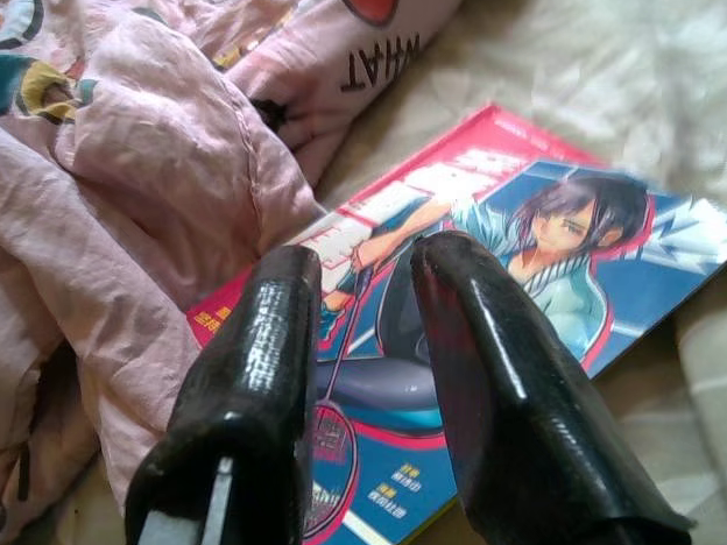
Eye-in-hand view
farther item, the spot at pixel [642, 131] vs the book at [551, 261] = spot at pixel [642, 131]
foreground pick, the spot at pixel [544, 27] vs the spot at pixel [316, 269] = spot at pixel [316, 269]
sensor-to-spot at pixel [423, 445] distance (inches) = 6.7
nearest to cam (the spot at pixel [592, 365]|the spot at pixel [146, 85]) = spot at pixel [592, 365]
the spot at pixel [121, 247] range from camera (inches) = 8.6
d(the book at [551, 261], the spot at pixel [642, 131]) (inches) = 3.5
